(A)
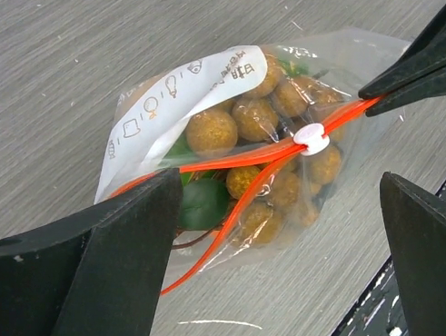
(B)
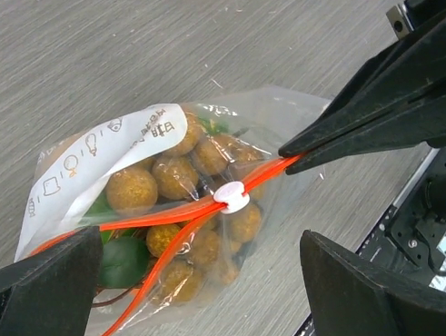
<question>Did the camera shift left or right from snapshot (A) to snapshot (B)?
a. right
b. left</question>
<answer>a.</answer>
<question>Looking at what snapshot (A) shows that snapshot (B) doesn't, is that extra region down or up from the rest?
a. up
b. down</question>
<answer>b.</answer>
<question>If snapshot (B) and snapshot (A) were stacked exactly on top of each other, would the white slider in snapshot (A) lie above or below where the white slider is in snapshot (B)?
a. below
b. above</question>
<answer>b.</answer>
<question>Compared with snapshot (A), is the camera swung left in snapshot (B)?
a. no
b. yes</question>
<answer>a.</answer>
